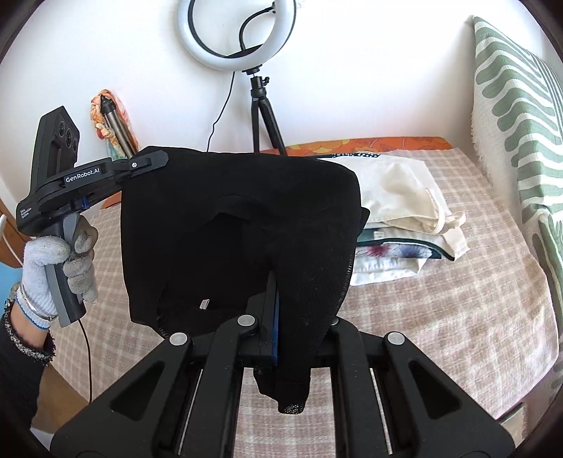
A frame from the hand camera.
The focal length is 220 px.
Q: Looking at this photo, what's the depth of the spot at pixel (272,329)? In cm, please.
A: approx. 7.8 centimeters
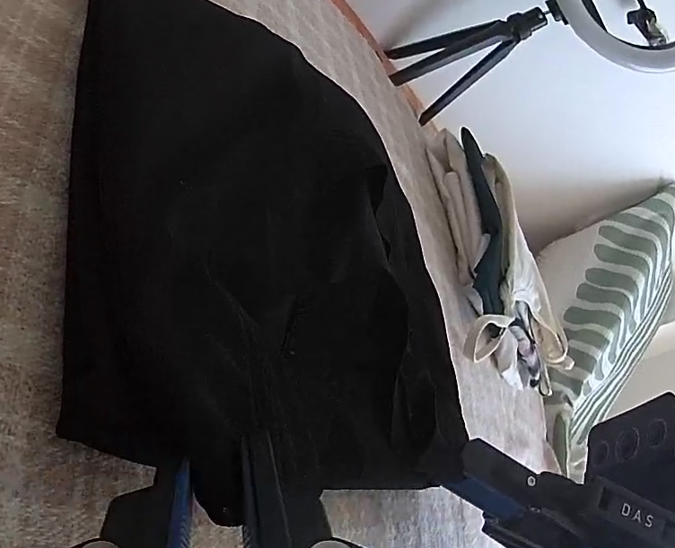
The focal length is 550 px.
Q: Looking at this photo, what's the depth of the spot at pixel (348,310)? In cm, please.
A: approx. 21.2 centimeters
